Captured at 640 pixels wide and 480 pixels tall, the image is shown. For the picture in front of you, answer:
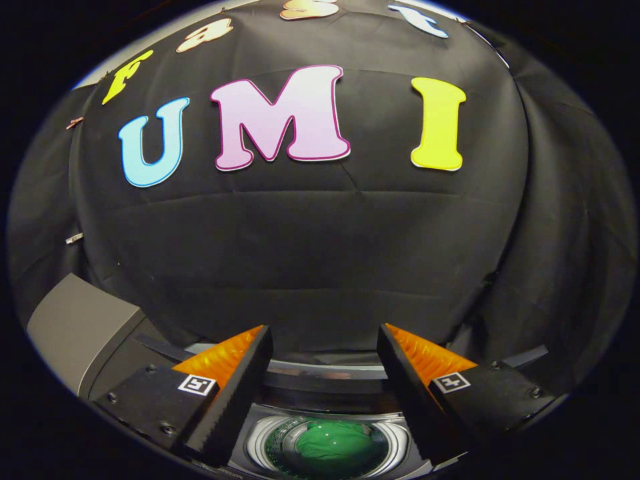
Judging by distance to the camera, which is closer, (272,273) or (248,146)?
(248,146)

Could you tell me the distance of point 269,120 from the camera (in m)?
0.455

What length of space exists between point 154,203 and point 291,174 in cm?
49.2

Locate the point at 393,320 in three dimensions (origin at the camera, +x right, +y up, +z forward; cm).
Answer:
(26.2, -32.9, 68.6)

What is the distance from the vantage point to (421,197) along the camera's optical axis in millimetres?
523

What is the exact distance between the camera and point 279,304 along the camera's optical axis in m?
0.680

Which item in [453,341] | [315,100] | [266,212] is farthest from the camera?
[453,341]

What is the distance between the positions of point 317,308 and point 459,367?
63.3cm

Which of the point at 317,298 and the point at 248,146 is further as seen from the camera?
the point at 317,298

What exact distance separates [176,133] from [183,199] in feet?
0.803

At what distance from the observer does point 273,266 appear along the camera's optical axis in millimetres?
626

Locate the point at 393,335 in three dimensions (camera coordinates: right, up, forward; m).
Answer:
(0.052, -0.078, 0.132)

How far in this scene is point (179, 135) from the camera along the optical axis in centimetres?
46.0

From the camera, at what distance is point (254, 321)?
28.52 inches

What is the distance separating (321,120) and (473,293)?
0.829 meters

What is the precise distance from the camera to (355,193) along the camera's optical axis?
1.748 feet

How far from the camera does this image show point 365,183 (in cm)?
52.0
